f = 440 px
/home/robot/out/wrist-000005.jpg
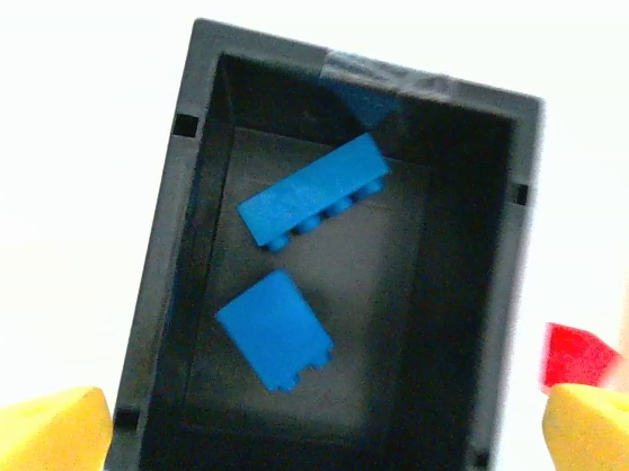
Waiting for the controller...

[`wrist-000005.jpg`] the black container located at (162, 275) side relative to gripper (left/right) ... Left
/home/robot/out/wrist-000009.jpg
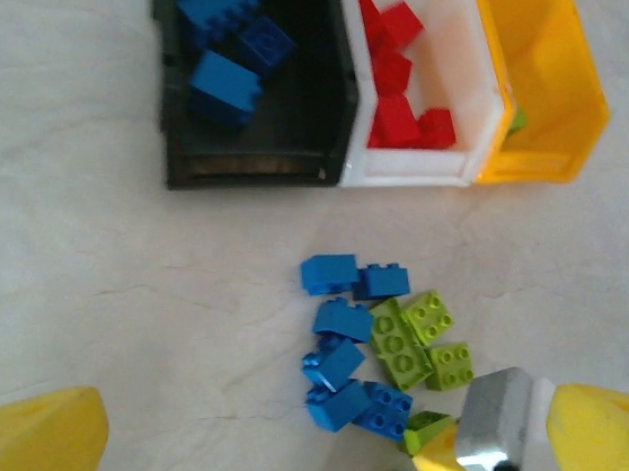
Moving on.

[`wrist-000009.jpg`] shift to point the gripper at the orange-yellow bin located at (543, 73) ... Right: 0.21 meters; up: 0.03 meters
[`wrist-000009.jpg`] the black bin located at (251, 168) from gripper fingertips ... 0.22 meters
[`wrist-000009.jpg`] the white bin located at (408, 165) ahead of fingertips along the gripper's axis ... 0.26 meters
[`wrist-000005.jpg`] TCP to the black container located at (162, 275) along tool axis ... 0.05 meters
